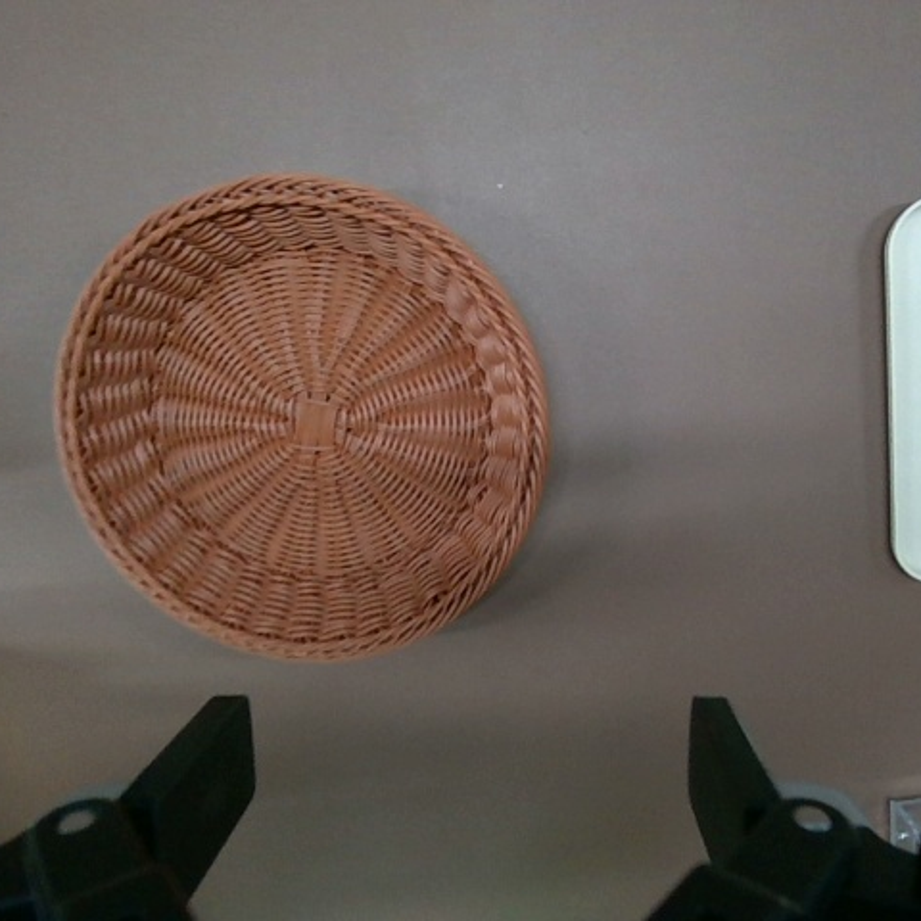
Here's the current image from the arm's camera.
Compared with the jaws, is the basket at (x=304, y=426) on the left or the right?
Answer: Left
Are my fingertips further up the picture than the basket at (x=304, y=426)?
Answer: No
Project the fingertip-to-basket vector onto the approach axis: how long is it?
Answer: 327mm
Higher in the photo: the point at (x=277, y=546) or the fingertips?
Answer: The point at (x=277, y=546)
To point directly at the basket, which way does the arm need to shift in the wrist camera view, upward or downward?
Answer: Up
